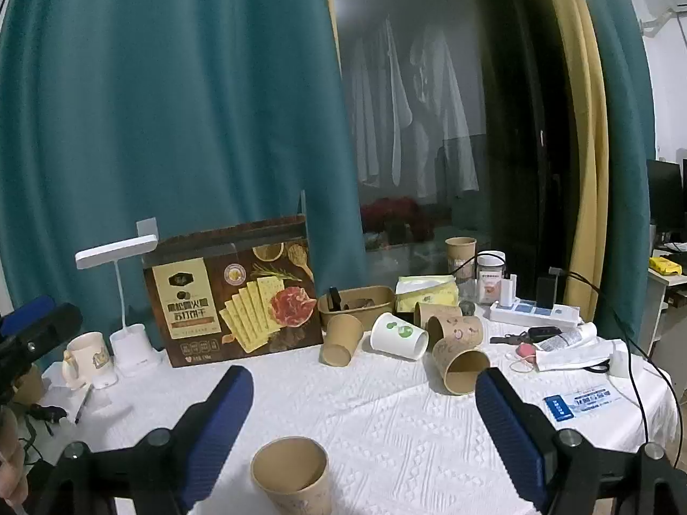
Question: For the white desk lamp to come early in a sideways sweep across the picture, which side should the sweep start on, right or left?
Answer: left

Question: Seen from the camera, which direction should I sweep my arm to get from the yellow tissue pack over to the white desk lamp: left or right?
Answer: left

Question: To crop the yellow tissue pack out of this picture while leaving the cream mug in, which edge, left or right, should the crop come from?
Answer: right

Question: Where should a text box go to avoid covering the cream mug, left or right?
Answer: right

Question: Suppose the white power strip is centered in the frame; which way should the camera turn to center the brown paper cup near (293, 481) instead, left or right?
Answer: left

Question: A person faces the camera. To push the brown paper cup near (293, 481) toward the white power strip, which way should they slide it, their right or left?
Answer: left

